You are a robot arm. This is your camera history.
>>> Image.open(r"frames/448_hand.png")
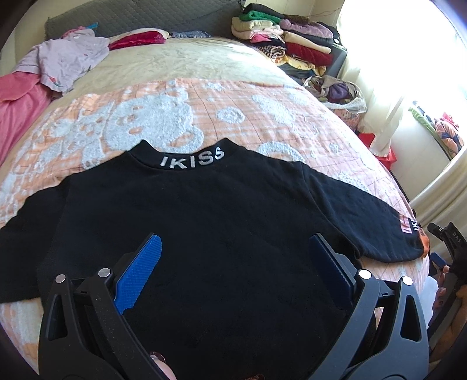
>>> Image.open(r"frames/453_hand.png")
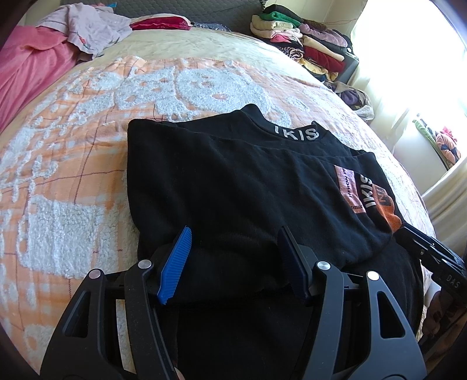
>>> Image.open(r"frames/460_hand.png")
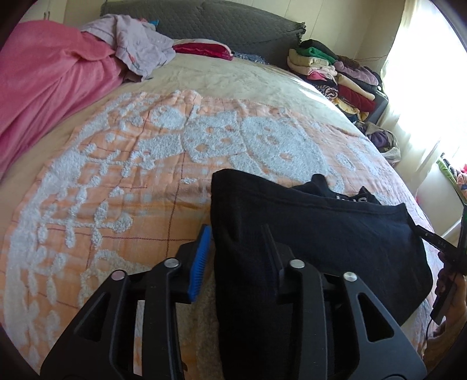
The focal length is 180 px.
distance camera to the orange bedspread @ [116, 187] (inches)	7.0
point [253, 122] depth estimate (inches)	14.6
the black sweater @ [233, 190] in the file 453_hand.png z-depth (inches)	5.3
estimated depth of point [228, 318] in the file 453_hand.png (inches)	3.7
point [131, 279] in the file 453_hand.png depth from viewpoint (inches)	2.4
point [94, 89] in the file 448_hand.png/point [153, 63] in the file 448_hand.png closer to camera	point [94, 89] in the file 448_hand.png
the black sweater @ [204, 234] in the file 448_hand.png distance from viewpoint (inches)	7.5
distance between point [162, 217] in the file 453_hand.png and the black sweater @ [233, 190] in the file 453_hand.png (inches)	2.2
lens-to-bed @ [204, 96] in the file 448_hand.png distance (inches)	16.0
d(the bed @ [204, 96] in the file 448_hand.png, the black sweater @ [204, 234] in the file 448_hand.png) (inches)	13.9
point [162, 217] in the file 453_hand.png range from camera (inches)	4.5
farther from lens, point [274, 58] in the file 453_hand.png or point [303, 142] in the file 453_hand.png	point [274, 58] in the file 453_hand.png
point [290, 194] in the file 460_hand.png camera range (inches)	7.7
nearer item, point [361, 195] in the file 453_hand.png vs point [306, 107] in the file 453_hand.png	point [361, 195] in the file 453_hand.png
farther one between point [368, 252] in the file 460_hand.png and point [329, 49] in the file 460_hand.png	point [329, 49] in the file 460_hand.png
